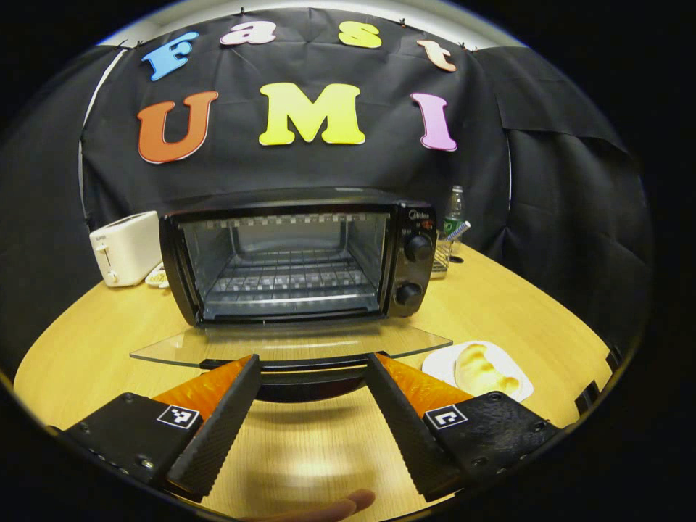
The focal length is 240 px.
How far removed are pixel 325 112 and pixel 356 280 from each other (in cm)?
59.9

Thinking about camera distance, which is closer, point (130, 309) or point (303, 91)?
point (130, 309)

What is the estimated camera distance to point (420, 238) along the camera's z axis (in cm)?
25.4

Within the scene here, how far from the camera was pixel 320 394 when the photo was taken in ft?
0.425

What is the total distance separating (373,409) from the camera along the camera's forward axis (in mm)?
184

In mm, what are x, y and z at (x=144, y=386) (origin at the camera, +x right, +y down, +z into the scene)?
(-234, 171, 152)

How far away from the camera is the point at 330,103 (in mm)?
562

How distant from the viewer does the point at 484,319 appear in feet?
1.049

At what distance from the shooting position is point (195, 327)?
273 mm

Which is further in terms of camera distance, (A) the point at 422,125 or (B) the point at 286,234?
(A) the point at 422,125

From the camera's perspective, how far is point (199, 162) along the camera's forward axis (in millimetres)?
530

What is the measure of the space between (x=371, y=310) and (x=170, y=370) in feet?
0.918

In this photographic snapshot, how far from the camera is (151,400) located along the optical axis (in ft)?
0.174

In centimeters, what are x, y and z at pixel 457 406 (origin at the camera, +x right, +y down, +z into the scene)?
(4.9, 6.7, 7.0)

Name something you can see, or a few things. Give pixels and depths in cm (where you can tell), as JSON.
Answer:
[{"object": "black electric oven", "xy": [291, 261], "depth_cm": 41.3}, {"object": "bottle", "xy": [452, 210], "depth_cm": 56.4}, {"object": "white toaster", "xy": [125, 248], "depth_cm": 30.9}, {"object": "white plate", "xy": [436, 362], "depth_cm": 23.9}, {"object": "croissant", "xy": [480, 366], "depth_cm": 20.6}, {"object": "wooden table", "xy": [320, 449]}]

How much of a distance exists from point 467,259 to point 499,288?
0.163m

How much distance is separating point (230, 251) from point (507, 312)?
1.715 ft

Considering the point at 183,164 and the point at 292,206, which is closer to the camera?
the point at 292,206
